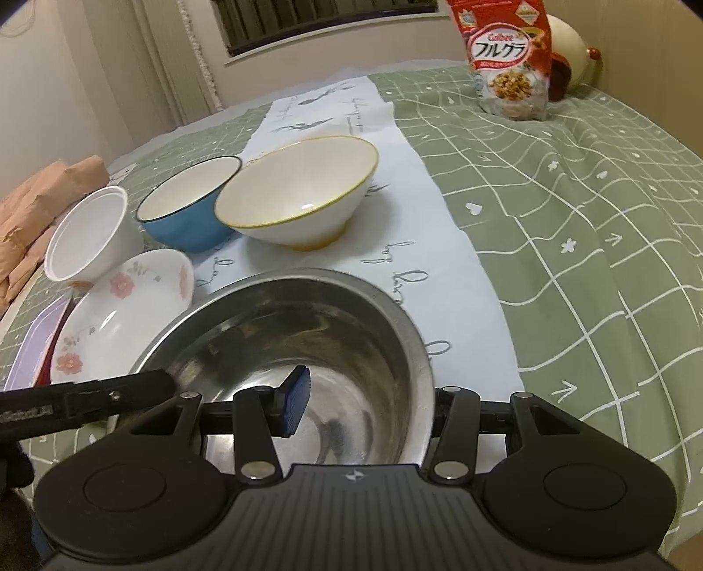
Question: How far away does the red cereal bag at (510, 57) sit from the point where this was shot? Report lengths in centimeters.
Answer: 39.9cm

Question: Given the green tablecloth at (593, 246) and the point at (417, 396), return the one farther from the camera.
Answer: the green tablecloth at (593, 246)

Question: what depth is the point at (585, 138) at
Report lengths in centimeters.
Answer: 32.2cm

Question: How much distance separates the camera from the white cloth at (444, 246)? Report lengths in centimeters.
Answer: 24.9cm

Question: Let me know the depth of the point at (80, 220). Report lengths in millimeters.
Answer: 327mm

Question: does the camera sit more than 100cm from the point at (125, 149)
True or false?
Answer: true

